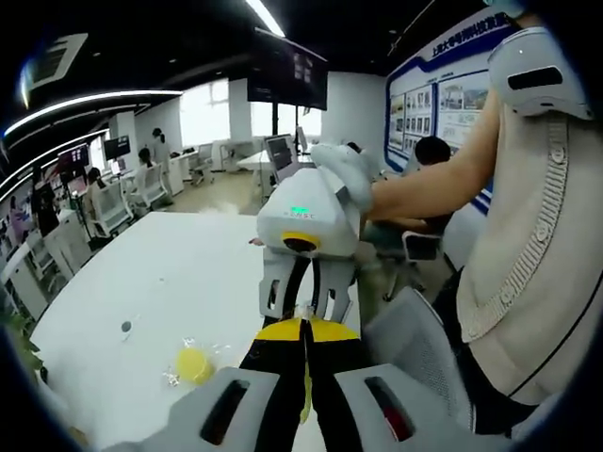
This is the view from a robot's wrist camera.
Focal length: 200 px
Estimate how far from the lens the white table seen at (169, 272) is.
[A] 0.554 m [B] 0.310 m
[A]
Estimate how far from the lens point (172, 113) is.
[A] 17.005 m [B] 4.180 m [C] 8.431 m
[B]
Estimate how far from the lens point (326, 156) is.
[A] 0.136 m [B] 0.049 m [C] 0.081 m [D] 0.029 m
[A]
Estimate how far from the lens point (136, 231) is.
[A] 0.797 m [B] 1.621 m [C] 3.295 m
[A]
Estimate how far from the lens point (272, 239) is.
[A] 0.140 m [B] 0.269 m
[A]
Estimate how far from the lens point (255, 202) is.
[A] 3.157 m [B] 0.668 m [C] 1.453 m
[A]
